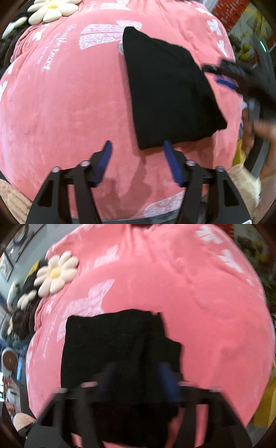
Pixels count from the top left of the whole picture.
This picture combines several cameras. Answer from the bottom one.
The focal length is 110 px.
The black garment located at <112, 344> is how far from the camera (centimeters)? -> It's roughly 19.4 centimeters from the lens.
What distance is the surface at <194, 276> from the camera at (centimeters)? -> I'd say 26.2 centimeters.
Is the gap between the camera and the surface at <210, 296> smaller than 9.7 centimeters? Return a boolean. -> false
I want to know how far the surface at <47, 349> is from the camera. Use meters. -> The depth is 0.284 meters.
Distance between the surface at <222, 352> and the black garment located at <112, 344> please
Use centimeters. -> I get 21.6 centimeters.
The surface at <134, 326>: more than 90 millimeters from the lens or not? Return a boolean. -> true
